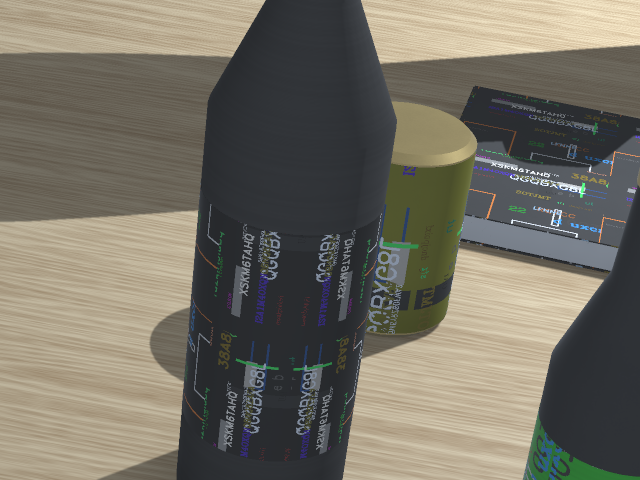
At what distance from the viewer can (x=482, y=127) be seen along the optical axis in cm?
101.1

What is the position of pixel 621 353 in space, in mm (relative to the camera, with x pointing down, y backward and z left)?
(39, -505, -104)

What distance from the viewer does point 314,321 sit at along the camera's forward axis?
0.592 m

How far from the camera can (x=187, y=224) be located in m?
0.881

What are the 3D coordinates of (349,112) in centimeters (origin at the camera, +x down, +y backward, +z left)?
(-4.8, -55.7, -1.1)

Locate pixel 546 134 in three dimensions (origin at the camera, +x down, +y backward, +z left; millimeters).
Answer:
(-73, -1013, -156)

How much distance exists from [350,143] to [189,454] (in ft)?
0.560

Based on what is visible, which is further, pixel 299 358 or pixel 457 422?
pixel 457 422

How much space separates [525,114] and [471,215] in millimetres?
173

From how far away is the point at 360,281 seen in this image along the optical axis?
0.599 m

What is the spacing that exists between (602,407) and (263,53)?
0.596ft

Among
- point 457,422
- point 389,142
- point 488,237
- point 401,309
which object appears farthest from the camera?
point 488,237

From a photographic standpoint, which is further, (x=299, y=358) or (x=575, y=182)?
(x=575, y=182)

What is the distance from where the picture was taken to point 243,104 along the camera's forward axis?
0.560 meters

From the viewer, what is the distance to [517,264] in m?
0.885

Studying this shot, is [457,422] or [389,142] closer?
[389,142]

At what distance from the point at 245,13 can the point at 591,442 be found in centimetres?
75.4

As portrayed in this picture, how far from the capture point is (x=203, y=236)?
0.596 meters

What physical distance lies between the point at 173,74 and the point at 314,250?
0.530 meters

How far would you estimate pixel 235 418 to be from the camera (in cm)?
61.6

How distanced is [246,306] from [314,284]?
2.9 centimetres

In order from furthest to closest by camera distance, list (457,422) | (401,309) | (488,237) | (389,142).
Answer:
1. (488,237)
2. (401,309)
3. (457,422)
4. (389,142)

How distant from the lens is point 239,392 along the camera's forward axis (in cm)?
60.9
